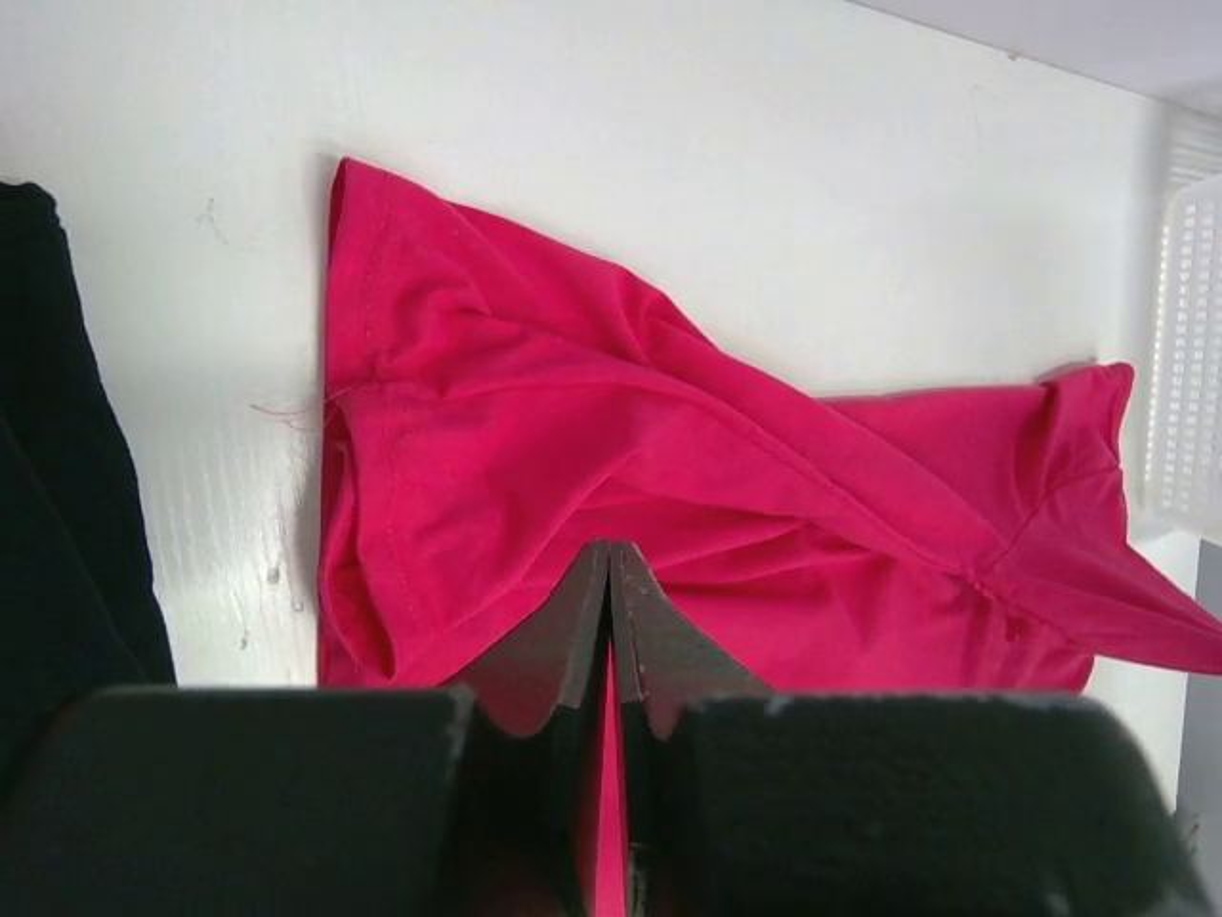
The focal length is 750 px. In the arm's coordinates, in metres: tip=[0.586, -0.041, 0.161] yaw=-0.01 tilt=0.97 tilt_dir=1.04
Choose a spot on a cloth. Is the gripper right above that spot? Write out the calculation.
Cloth: pixel (527, 405)
Spot straight below the gripper: (388, 493)
Gap right in the image ~ 0.056 m
Gap up in the image ~ 0.030 m
Image right, in the arm's axes = (cos(yaw), sin(yaw)) = (cos(-0.01), sin(-0.01)) = (1.000, -0.010)
Image up, in the arm's axes = (-sin(yaw), cos(yaw)) = (0.010, 1.000)
Move = gap right * image right + gap up * image up = 0.056 * (1.000, -0.010) + 0.030 * (0.010, 1.000) = (0.056, 0.029) m
New position = tip + move = (0.586, -0.041) + (0.056, 0.029) = (0.642, -0.012) m
Distance to move = sqrt(0.056**2 + 0.029**2) = 0.063 m
Lined up (within 0.02 m)? 0.063 >= 0.02, so no
